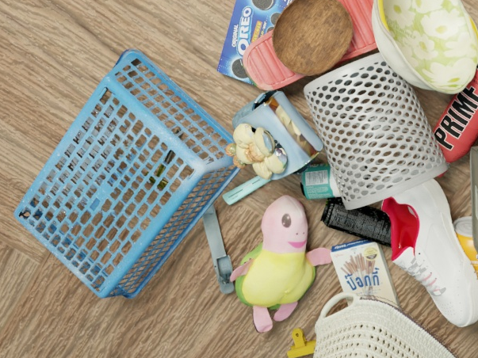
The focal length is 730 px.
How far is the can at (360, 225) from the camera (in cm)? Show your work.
Edge pixels: (323, 209), (390, 230)
True size across the view ≈ 11.1 cm
Size in pixels = sqrt((390 - 323)^2 + (230 - 209)^2) = 70 px
Depth = focal length * true size / size in pixels = 730 * 11.1 / 70 = 115.8 cm
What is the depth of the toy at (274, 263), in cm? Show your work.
Edge pixels: (303, 206), (236, 295)
True size across the view ≈ 18.1 cm
Size in pixels = sqrt((303 - 236)^2 + (295 - 206)^2) = 111 px
Depth = focal length * true size / size in pixels = 730 * 18.1 / 111 = 119.0 cm
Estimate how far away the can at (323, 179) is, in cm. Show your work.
Edge pixels: (299, 173), (342, 196)
True size across the view ≈ 7.5 cm
Size in pixels = sqrt((342 - 299)^2 + (196 - 173)^2) = 49 px
Depth = focal length * true size / size in pixels = 730 * 7.5 / 49 = 111.7 cm
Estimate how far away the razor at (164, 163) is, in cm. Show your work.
Edge pixels: (174, 149), (149, 186)
True size across the view ≈ 7.3 cm
Size in pixels = sqrt((174 - 149)^2 + (186 - 149)^2) = 45 px
Depth = focal length * true size / size in pixels = 730 * 7.3 / 45 = 118.4 cm
